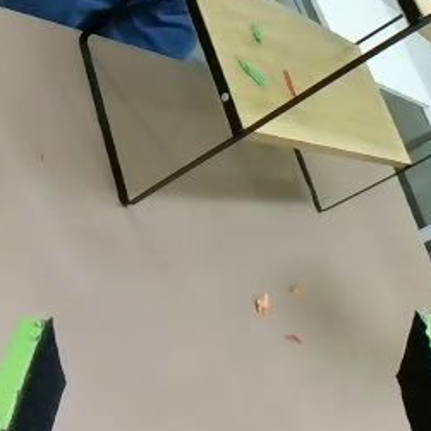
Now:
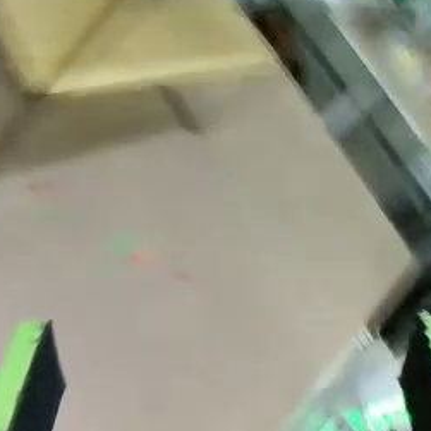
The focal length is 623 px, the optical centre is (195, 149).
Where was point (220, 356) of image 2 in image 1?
[308, 420]
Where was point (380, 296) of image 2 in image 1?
out of view
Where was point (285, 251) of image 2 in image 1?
[376, 345]
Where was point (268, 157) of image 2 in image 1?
[376, 256]
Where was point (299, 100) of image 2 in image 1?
[408, 213]
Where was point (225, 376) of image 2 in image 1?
out of view
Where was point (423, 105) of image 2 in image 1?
out of view
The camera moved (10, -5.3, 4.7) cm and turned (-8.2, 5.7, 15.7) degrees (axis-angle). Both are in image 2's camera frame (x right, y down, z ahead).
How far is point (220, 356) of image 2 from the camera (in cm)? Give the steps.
Match in image 1: (308, 420)
Lens distortion: too large to triangulate
Estimated depth ≈ 66.8 cm
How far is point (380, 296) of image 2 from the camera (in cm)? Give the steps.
Match in image 1: out of view, so can't triangulate
Estimated depth ≈ 96.6 cm
